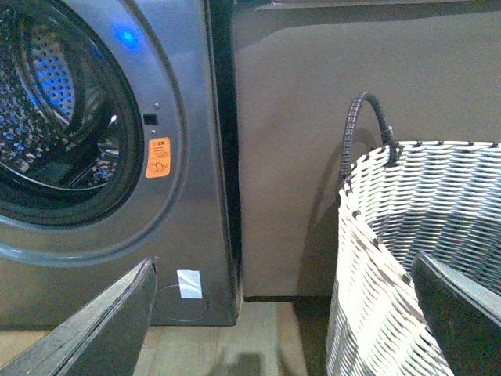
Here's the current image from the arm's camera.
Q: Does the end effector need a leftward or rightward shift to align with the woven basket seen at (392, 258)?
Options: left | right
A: right
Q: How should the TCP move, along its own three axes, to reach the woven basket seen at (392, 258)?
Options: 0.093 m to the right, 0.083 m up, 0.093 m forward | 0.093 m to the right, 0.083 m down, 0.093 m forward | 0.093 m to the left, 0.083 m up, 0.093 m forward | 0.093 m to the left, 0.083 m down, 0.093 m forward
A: 0.093 m to the right, 0.083 m down, 0.093 m forward
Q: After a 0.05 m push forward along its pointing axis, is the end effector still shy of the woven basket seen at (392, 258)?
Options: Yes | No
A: Yes
